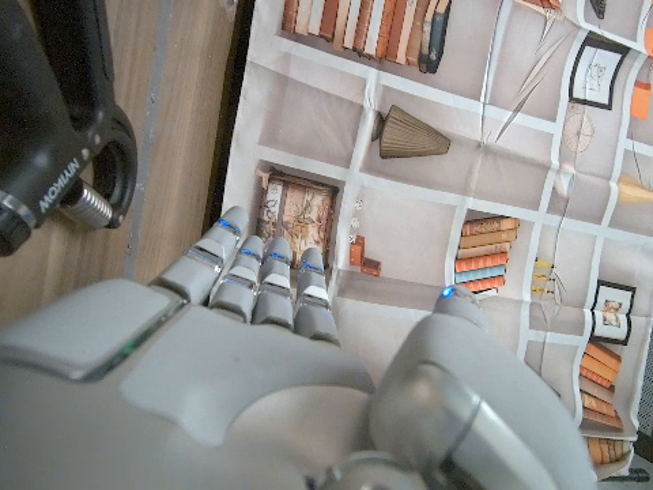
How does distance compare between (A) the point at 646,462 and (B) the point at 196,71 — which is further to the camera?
(A) the point at 646,462

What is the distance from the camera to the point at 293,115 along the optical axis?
1.490 feet

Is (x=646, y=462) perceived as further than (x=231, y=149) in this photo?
Yes

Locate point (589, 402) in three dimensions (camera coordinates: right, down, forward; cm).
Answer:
(50.0, 27.6, 55.6)

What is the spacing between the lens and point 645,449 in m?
1.050

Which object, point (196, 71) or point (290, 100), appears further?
point (290, 100)

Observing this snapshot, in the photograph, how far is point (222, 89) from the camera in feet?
1.403

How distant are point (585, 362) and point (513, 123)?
0.437 meters

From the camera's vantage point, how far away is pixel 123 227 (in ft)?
0.724

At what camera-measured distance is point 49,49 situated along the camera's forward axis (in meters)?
0.131

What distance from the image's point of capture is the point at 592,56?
1.755ft

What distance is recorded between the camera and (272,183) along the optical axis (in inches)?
18.06

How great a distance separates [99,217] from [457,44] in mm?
550

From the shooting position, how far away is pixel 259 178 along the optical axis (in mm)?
453

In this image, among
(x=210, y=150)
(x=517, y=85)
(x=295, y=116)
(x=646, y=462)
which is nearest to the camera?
(x=210, y=150)

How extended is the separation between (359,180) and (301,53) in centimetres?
19.0

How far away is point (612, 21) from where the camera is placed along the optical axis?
540 mm

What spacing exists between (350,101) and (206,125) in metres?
0.213

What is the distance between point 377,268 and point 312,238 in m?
0.117

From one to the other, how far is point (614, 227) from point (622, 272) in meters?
0.083

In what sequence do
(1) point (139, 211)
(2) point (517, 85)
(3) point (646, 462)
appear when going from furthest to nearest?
1. (3) point (646, 462)
2. (2) point (517, 85)
3. (1) point (139, 211)

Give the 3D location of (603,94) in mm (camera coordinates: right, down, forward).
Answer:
(504, -252, 544)

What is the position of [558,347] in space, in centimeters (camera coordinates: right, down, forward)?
(42.6, 17.5, 54.0)
